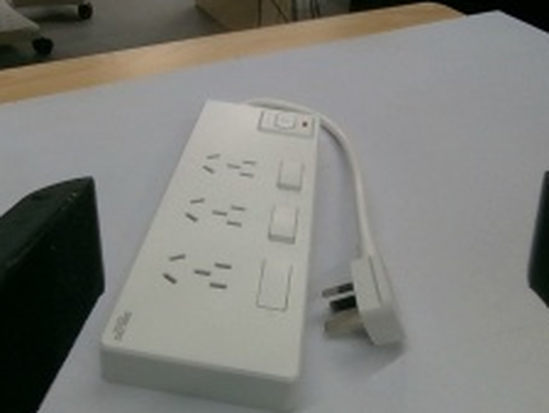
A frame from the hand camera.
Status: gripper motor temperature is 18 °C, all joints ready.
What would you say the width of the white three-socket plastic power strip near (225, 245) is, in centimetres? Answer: Probably around 8 cm.
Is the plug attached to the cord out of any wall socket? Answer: Yes, the plug is lying loose on the table.
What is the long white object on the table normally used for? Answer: It is used to supply electricity to several devices from one wall outlet.
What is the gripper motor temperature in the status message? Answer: 18 °C
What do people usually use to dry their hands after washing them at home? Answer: A towel
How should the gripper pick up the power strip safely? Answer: Grip it firmly across the sides of its body rather than pulling it by the cord.
